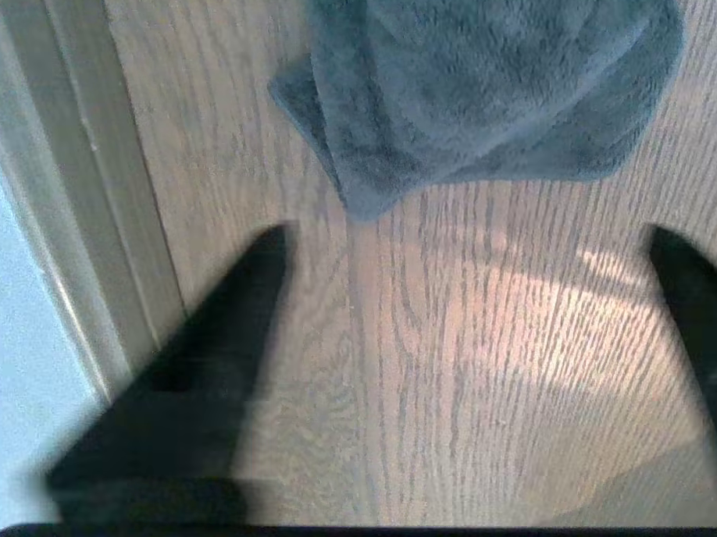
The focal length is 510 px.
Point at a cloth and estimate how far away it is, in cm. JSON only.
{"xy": [473, 78], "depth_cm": 20.4}
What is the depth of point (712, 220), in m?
0.26
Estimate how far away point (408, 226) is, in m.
0.28
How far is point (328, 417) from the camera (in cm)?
37.9
